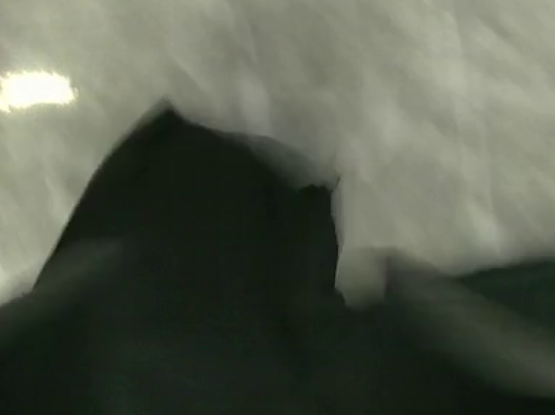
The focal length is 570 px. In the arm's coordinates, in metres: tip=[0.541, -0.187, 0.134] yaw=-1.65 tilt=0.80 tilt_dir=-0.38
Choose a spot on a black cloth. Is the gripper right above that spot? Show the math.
Black cloth: at (184, 382)
Spot straight below the gripper: (186, 206)
Gap right in the image: about -0.004 m
Gap up in the image: about -0.069 m
Image right, in the arm's axes = (cos(yaw), sin(yaw)) = (cos(-1.65), sin(-1.65)) = (-0.079, -0.997)
Image up, in the arm's axes = (-sin(yaw), cos(yaw)) = (0.997, -0.079)
Move = gap right * image right + gap up * image up = -0.004 * (-0.079, -0.997) + (-0.069) * (0.997, -0.079) = (-0.068, 0.009) m
Target = tip + move = (0.541, -0.187) + (-0.068, 0.009) = (0.473, -0.178) m
Distance to move = sqrt((-0.068)^2 + 0.009^2) = 0.069 m
Lined up (within 0.02 m)? 0.069 >= 0.02, so no
